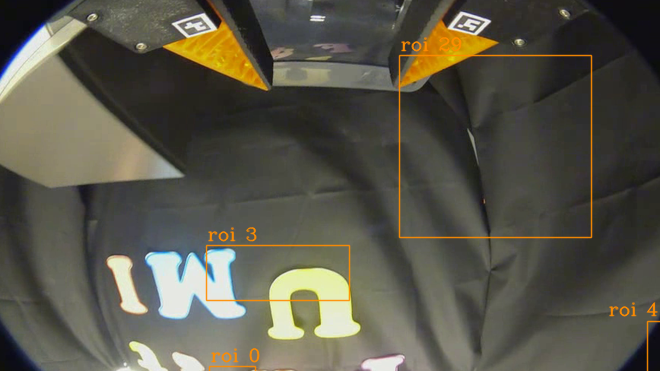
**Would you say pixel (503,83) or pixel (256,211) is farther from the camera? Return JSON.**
{"value": "pixel (256,211)"}

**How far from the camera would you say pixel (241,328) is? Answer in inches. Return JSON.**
{"value_in": 29.1}

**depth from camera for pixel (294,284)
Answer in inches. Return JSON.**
{"value_in": 31.0}

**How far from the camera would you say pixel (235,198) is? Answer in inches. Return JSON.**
{"value_in": 32.4}

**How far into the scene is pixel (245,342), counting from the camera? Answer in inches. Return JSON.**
{"value_in": 28.7}

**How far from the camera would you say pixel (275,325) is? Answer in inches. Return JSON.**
{"value_in": 29.7}

